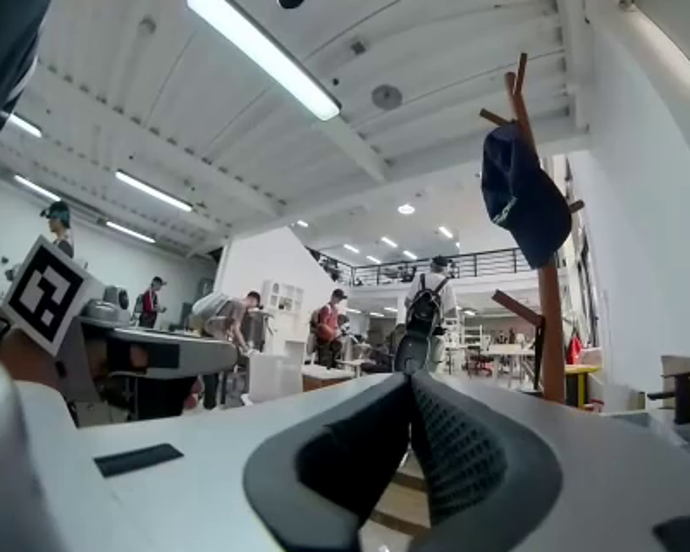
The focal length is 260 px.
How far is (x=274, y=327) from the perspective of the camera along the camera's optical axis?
537.6cm

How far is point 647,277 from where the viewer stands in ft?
2.699

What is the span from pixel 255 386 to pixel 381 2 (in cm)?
328.5

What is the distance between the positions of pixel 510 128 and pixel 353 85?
1996mm

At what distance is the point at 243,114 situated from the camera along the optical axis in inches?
96.45

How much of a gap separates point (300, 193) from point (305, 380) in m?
2.657

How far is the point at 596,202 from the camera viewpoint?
5.450ft

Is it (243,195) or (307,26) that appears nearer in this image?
(307,26)

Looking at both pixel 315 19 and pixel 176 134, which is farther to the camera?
pixel 176 134

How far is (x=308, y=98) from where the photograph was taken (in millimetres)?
1663

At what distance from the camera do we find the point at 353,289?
4917 millimetres

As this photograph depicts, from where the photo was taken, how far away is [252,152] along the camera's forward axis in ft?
10.162

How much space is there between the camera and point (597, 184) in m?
1.519

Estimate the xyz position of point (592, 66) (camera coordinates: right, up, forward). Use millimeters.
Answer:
(1588, 1410, 890)

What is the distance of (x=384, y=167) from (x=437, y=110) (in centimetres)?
94.0

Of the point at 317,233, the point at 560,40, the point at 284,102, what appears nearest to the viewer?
the point at 560,40

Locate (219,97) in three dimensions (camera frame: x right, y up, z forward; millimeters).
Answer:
(-1357, 1728, 2252)
